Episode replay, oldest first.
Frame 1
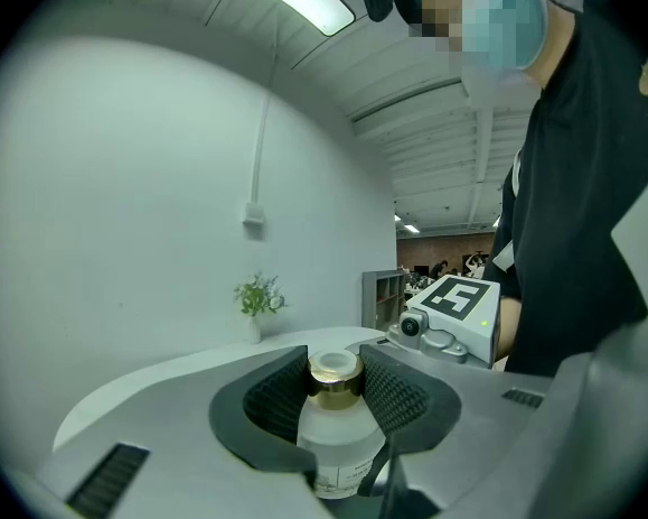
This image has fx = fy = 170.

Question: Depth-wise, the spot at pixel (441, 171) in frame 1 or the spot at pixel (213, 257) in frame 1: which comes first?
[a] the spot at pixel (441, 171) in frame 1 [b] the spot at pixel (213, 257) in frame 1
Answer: [b] the spot at pixel (213, 257) in frame 1

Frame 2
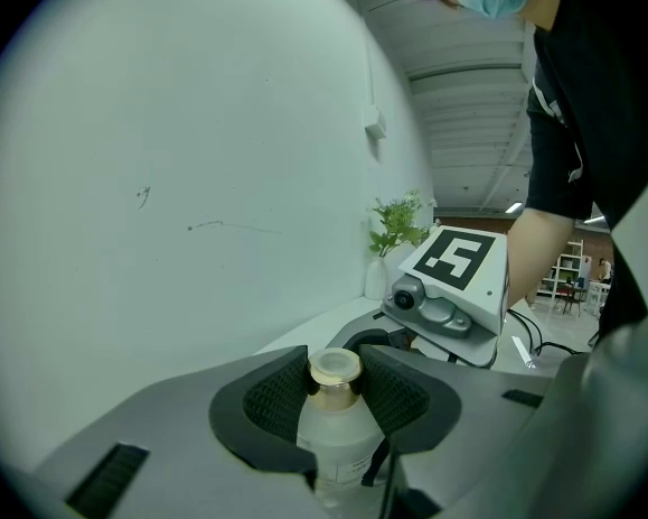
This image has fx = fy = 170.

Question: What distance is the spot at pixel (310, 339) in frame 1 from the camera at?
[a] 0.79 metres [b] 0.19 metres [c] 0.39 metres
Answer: [a] 0.79 metres

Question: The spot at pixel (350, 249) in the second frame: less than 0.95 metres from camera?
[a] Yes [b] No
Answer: [a] Yes

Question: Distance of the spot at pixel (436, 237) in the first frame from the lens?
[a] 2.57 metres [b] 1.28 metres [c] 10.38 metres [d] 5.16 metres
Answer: [d] 5.16 metres

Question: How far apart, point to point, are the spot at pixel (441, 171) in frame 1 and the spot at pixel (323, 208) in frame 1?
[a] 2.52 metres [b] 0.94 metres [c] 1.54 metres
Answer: [a] 2.52 metres

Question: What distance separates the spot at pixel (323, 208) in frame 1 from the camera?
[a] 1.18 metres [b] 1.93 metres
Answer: [a] 1.18 metres

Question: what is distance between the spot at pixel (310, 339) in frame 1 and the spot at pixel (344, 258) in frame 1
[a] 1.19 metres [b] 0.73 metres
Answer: [b] 0.73 metres

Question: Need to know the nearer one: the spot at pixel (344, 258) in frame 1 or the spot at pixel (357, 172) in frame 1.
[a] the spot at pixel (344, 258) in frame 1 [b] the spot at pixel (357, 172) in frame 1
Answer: [a] the spot at pixel (344, 258) in frame 1

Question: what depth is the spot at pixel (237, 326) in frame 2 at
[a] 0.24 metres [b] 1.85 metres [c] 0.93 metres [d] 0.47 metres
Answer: [a] 0.24 metres

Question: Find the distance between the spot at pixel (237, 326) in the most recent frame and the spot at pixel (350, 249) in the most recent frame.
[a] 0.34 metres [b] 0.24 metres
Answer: [a] 0.34 metres

